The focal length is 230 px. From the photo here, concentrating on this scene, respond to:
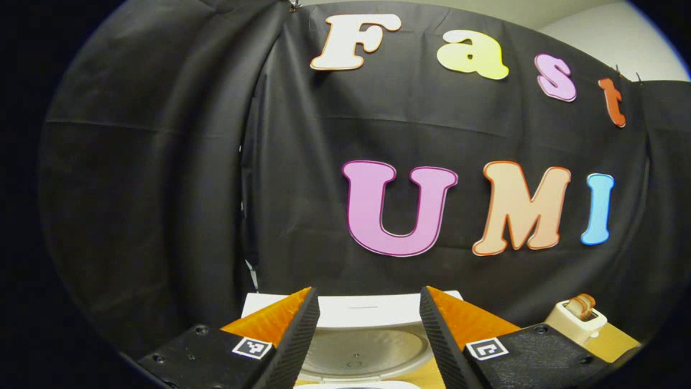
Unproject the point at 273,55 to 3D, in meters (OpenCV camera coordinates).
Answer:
(-0.234, -0.466, 0.550)

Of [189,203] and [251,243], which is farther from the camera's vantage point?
[251,243]

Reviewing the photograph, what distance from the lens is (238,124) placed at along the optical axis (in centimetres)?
52.2

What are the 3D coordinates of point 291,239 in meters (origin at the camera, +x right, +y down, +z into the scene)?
(-0.144, 0.136, 0.589)

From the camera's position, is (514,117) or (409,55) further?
(409,55)

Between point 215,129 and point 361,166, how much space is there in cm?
38.9

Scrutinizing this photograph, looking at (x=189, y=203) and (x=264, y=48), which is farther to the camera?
(x=264, y=48)

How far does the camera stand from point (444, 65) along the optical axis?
0.500m

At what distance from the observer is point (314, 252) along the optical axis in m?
0.600

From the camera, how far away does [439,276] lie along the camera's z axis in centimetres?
56.5

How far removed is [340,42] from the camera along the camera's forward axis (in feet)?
1.859

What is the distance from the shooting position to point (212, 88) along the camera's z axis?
1.411 feet

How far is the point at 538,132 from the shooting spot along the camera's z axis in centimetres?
45.4

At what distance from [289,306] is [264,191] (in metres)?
0.487

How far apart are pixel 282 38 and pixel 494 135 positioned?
0.741 meters

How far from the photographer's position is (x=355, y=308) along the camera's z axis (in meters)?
0.185

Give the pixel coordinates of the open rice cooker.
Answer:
[361, 385]

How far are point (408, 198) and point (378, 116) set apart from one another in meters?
0.257
